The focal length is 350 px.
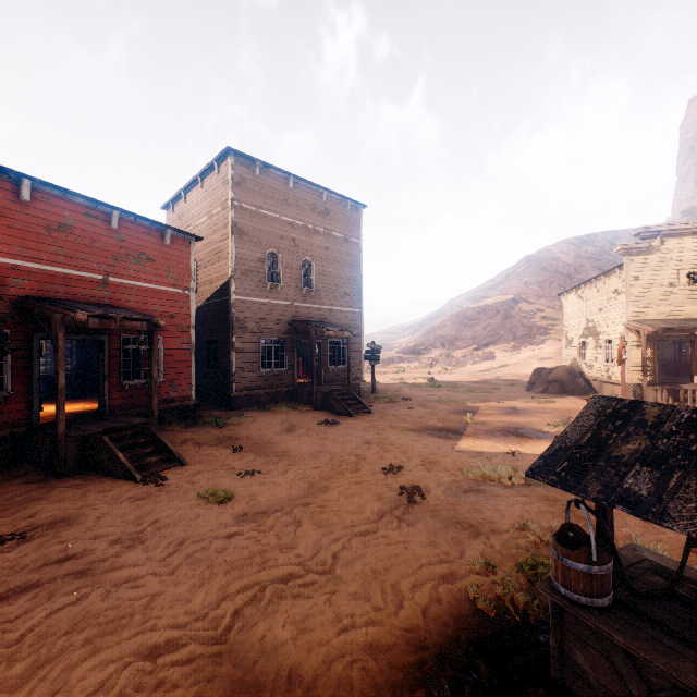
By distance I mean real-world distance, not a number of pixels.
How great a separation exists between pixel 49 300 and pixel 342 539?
29.5 ft

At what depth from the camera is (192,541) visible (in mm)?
5035

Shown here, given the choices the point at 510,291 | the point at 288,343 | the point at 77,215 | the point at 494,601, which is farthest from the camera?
the point at 510,291

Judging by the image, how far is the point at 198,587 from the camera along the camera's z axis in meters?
4.07

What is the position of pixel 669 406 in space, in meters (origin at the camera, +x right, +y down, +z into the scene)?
(2.50, 0.45, 2.71)

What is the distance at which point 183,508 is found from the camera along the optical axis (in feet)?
20.1

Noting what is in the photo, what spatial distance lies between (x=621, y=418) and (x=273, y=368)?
1430 centimetres

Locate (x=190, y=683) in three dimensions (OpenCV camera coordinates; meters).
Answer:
(-1.32, 2.80, 2.91)

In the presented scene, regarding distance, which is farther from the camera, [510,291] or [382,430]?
[510,291]

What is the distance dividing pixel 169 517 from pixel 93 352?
1330 cm

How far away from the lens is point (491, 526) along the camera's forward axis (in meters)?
5.32

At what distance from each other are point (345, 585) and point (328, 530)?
125cm

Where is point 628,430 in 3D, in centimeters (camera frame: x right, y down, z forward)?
(220, 64, 273)

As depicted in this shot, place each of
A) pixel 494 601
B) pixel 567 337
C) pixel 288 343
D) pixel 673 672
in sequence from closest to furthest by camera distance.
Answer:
pixel 673 672 → pixel 494 601 → pixel 288 343 → pixel 567 337

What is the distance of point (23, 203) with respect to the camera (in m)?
8.56

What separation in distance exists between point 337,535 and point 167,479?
4.31 metres

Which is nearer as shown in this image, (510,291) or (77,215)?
(77,215)

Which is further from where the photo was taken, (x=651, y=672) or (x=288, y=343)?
(x=288, y=343)

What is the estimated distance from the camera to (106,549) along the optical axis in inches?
191

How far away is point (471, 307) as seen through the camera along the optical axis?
5981cm

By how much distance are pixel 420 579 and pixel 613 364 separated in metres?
20.6

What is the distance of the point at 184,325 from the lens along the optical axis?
12742 mm

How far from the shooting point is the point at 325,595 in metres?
3.86
